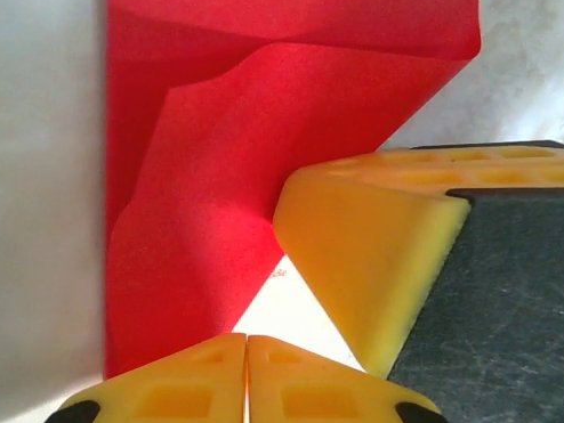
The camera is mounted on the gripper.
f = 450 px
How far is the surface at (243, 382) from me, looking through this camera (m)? Approximately 0.076 m.
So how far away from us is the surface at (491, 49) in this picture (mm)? Approximately 135 mm.
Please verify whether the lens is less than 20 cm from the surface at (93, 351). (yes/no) Yes.
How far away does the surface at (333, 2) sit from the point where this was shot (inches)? Approximately 3.4 in.
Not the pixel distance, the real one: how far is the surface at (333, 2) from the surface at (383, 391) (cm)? Approximately 7.0 cm.
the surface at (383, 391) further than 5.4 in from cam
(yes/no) No.
